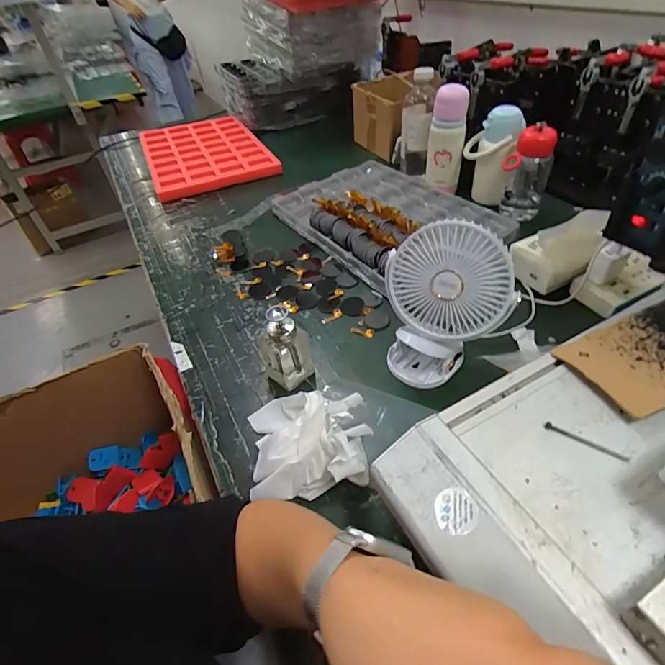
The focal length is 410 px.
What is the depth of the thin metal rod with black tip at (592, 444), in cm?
32.2
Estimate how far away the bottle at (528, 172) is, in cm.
79.3
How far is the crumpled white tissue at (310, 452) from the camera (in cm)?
48.3
